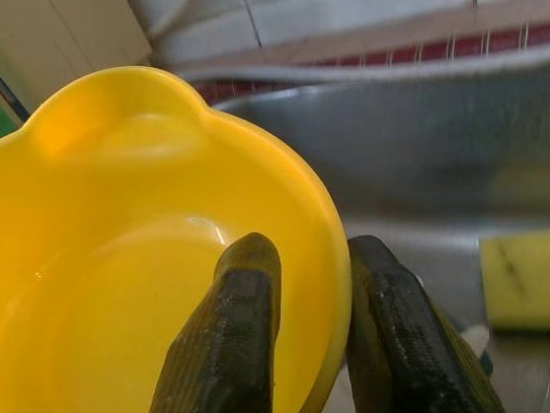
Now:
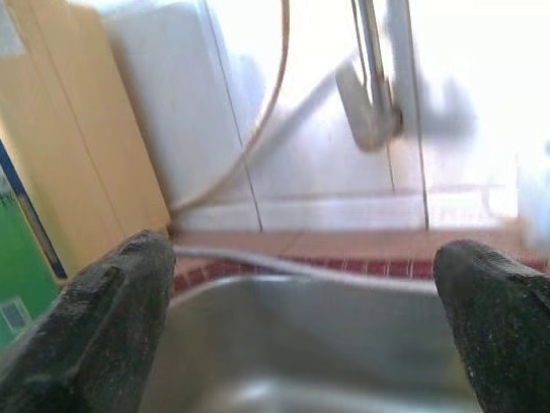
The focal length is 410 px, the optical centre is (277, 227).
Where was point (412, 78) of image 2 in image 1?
out of view
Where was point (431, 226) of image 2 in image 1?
out of view
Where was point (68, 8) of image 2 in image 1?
out of view
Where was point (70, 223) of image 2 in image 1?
[13, 45]
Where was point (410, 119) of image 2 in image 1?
out of view
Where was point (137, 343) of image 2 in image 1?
on the gripper
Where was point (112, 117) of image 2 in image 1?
out of view
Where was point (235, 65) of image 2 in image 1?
out of view
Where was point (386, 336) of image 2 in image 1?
[418, 147]
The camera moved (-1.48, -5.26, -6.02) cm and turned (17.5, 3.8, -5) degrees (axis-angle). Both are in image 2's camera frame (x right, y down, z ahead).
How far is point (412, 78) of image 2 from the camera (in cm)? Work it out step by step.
Same point in image 1: out of view, so can't triangulate
Depth by eye ≈ 34.5 cm
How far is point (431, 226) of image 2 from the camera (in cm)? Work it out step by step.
Same point in image 1: out of view, so can't triangulate
Depth by eye ≈ 38.7 cm
